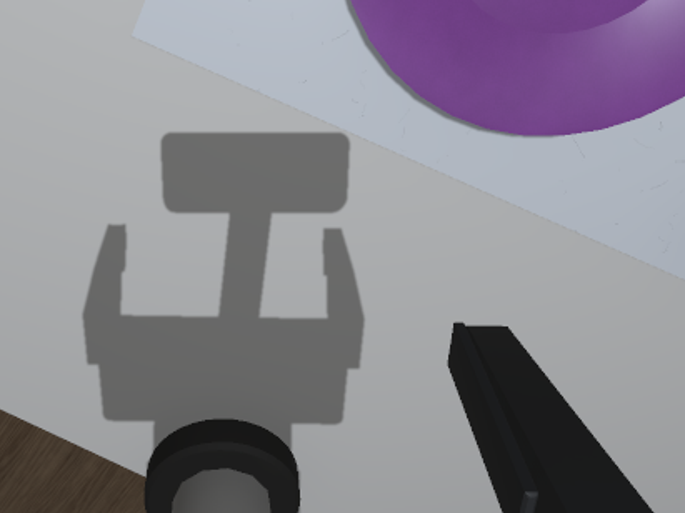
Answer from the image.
**Which is further into the scene, pixel (79, 72) or pixel (99, 402)?**
pixel (99, 402)

**How far does the camera sit from pixel (149, 89)? Use cm. A rough figure will do. Number only.**
34

**Depth reading at pixel (149, 422)? Use cm. A rough figure will do. Number only.**
44

**Could you estimate how far pixel (500, 150) is from the camera? Use cm. A rough figure will do. Number only.**
38

**So how far away from us is pixel (430, 252) in this picture? Use cm. A rough figure will do. Number only.**
40

